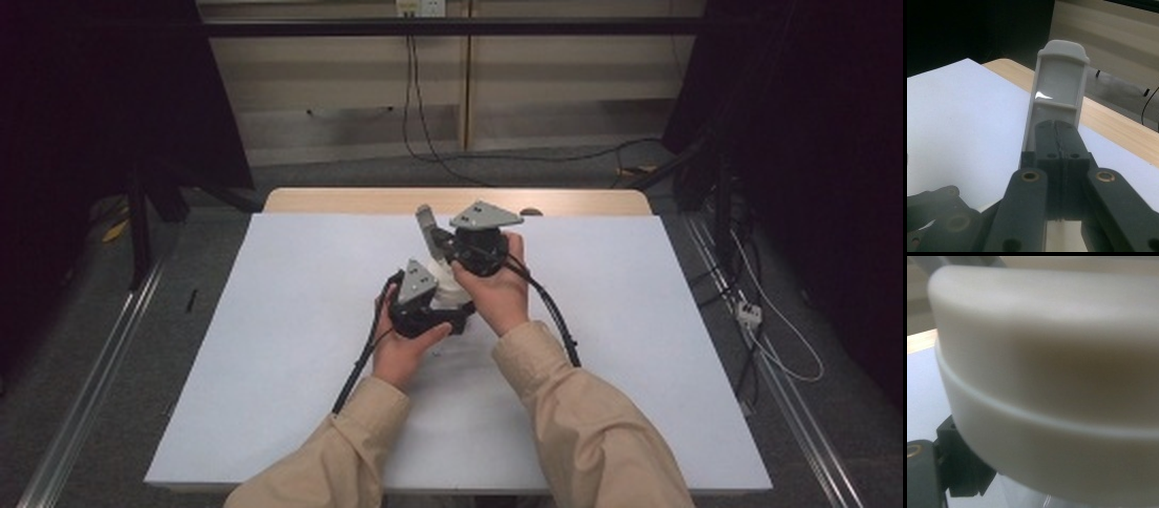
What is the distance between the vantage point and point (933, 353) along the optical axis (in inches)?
10.38

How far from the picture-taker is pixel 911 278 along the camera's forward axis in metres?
1.223

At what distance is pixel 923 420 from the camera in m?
0.183

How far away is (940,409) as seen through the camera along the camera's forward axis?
0.191 meters

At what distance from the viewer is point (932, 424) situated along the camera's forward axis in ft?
0.584

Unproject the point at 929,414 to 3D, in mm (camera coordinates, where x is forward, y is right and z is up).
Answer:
(188, -78, -24)

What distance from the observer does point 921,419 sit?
0.183 metres

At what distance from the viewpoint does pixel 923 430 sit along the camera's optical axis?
174 mm

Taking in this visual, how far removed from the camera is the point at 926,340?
0.342 meters

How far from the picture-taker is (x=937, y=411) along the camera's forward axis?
188 millimetres
